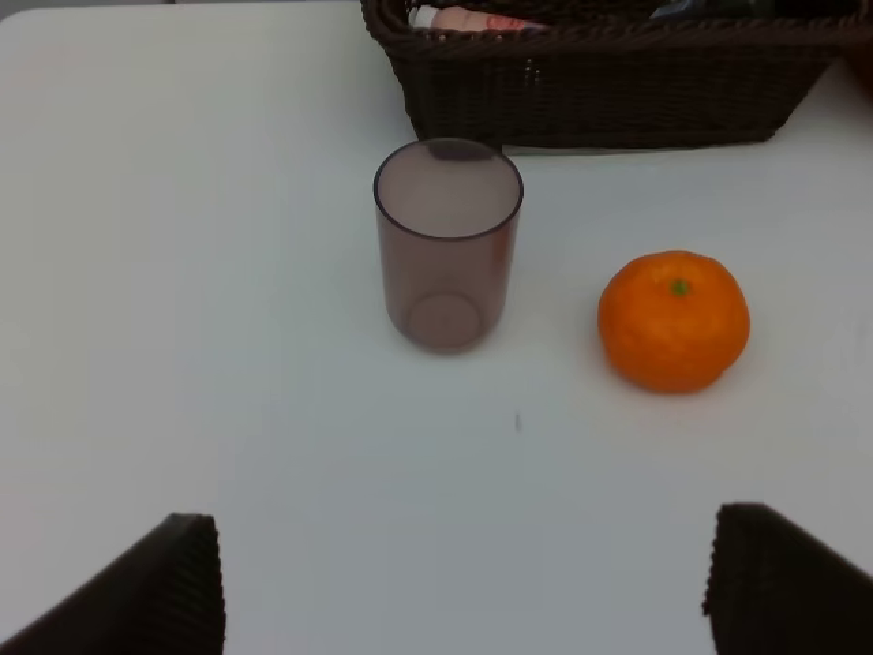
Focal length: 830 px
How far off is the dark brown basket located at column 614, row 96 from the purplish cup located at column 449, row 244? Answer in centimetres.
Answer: 19.1 cm.
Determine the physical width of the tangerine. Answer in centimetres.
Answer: 7.3 cm.
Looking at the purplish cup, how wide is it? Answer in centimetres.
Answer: 6.4 cm.
